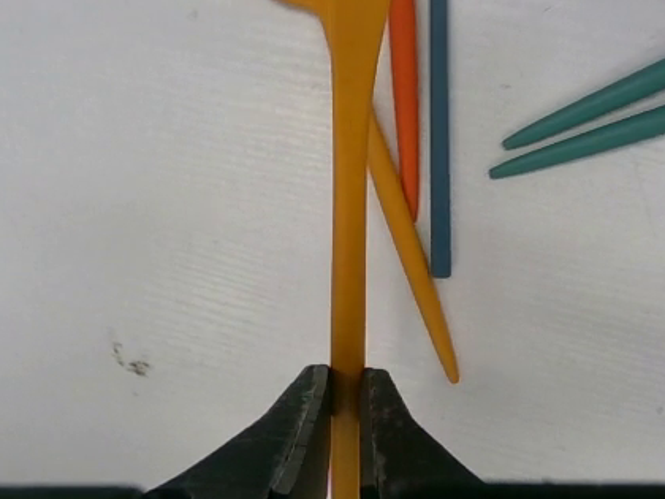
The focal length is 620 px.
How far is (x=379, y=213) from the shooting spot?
21.2 cm

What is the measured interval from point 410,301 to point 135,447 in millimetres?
130

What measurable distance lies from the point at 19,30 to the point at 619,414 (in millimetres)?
246

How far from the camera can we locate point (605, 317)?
0.20 meters

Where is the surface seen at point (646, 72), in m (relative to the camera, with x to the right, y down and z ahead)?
(0.094, -0.053, 0.185)

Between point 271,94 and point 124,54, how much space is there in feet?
0.17

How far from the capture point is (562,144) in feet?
0.64

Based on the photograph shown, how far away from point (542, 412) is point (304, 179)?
0.12 metres

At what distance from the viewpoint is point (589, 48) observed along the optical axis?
0.620 ft

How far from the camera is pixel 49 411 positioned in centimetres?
25.5

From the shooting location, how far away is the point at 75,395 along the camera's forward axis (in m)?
0.25

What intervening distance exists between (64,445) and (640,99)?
253 mm

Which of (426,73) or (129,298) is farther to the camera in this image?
(129,298)

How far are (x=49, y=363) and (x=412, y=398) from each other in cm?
14.5

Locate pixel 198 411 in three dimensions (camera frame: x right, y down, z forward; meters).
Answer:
(-0.053, 0.064, 0.243)

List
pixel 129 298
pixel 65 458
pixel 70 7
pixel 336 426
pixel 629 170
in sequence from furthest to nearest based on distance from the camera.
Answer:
pixel 65 458 → pixel 129 298 → pixel 70 7 → pixel 629 170 → pixel 336 426

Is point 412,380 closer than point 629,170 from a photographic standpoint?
No

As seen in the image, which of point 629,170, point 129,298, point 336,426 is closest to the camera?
point 336,426

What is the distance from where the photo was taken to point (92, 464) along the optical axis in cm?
25.8

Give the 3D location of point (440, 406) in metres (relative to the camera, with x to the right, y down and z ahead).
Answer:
(0.040, 0.058, 0.223)

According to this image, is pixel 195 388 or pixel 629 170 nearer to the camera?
pixel 629 170

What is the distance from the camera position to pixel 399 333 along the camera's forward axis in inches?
8.67

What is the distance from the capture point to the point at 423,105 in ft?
0.66
